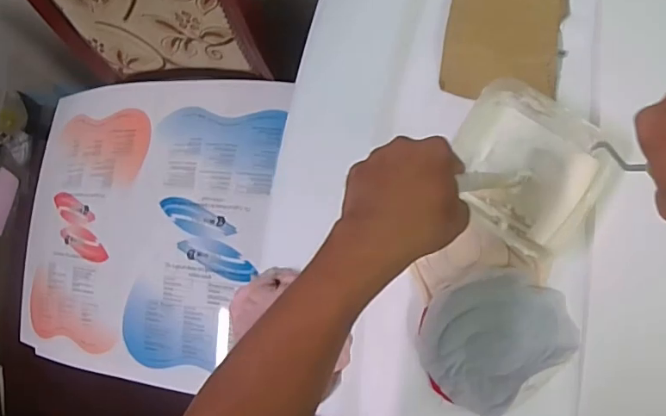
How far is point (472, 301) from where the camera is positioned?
0.528 meters

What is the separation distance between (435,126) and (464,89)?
0.057m

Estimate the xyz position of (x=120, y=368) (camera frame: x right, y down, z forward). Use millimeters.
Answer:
(-393, 264, 859)

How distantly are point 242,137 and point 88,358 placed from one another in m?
0.489

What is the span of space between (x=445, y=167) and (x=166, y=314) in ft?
2.094

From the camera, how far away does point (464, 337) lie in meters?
0.527

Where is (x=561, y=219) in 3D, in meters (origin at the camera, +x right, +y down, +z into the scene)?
(0.233, 0.011, 0.506)

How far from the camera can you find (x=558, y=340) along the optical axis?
0.507 metres

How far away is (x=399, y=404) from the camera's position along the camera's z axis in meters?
0.537

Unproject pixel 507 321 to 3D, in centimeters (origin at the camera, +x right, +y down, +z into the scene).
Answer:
(17.8, 11.8, 51.6)

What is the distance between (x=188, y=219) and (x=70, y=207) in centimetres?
29.7

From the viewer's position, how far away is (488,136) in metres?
0.577

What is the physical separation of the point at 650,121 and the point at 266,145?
0.686 metres

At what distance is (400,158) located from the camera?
37.0 centimetres

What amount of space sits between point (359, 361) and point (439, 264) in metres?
0.139

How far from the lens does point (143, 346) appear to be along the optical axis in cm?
84.8

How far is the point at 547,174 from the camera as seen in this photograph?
0.544 metres

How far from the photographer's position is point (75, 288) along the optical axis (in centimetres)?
91.1
